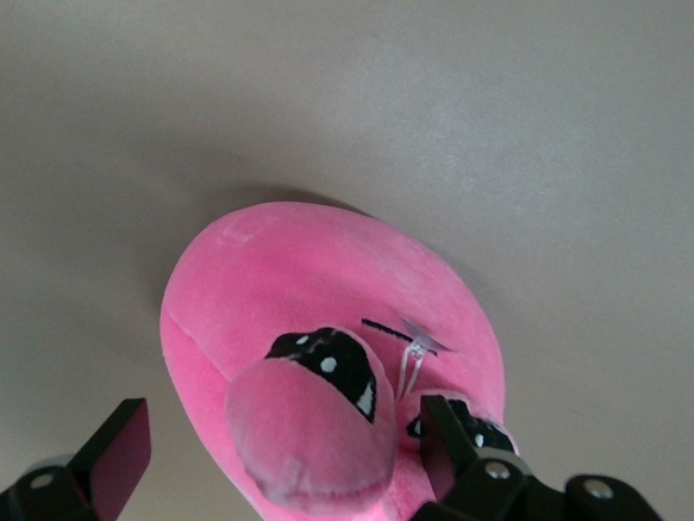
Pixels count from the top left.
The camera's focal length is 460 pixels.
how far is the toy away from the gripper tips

It's 24 millimetres.

